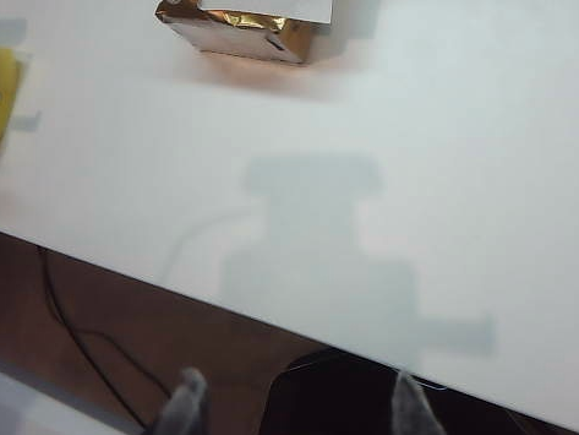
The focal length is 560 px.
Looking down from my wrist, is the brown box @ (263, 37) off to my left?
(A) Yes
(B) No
(A)

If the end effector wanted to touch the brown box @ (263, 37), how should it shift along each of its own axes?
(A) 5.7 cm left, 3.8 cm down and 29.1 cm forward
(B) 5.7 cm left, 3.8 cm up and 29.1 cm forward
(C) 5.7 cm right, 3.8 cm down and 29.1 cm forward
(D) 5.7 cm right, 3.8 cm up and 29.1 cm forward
(A)

